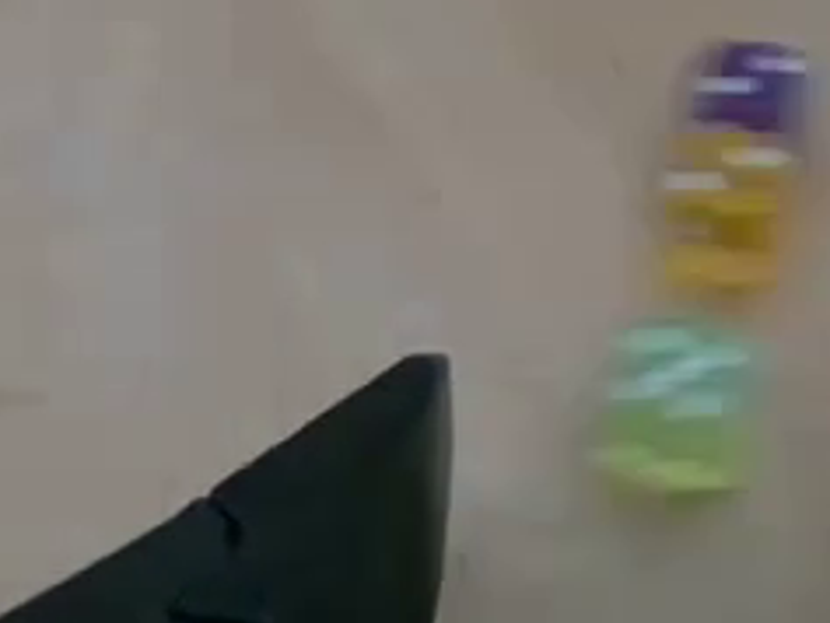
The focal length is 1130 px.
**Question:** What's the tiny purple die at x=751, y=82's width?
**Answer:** Around 14 millimetres.

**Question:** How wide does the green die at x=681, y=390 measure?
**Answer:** Around 16 millimetres.

